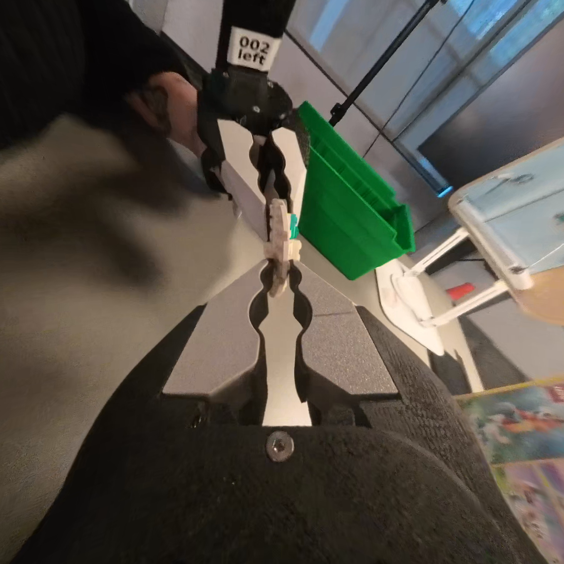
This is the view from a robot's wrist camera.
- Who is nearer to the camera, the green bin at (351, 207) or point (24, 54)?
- point (24, 54)
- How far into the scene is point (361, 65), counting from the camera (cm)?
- Somewhere near 212.2 cm.
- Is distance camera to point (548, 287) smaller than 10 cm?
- Nope
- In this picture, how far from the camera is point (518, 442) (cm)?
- That's 27.9 cm.
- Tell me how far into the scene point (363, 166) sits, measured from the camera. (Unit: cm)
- The camera is 45.4 cm from point (363, 166).
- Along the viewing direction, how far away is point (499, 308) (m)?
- Looks like 2.882 m.
